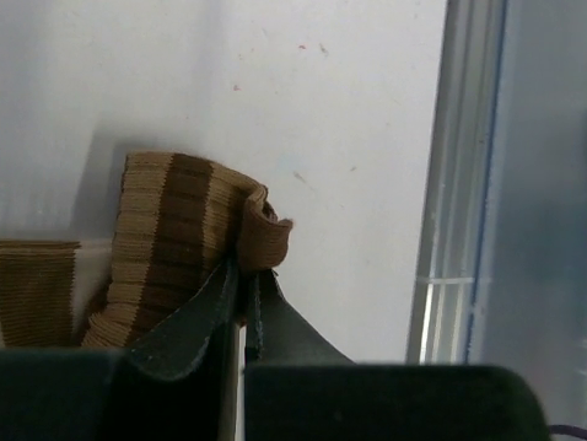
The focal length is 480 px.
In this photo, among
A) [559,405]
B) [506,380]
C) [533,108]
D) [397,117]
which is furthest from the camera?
[559,405]

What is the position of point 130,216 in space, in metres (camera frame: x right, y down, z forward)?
(-0.045, -0.001, 0.131)

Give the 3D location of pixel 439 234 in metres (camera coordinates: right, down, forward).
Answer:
(0.092, 0.008, 0.311)

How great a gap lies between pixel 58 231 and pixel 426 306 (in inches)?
9.29

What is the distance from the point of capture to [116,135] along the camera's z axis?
14.6cm

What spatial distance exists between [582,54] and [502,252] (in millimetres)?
293

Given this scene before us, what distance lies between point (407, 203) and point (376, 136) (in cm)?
5.0

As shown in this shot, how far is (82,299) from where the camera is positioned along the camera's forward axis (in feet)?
0.437

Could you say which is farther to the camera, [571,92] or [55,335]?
[571,92]

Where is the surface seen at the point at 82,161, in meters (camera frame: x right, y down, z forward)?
(-0.063, -0.018, 0.139)

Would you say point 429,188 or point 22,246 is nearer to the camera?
point 22,246

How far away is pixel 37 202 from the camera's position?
13.0 cm

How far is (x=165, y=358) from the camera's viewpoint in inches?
2.93

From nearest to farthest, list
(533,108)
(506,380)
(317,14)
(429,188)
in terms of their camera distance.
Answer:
(506,380)
(317,14)
(429,188)
(533,108)

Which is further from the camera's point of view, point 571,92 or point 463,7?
point 571,92

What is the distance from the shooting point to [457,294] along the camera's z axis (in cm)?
33.7

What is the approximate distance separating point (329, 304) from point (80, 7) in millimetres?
164

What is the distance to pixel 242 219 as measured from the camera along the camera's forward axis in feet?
0.445

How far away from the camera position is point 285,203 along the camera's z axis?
20.6 centimetres

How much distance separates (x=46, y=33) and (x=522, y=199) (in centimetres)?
39.0

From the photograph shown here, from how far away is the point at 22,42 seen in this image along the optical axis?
0.124 m

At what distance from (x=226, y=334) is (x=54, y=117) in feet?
0.287

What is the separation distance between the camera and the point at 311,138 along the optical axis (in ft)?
0.706
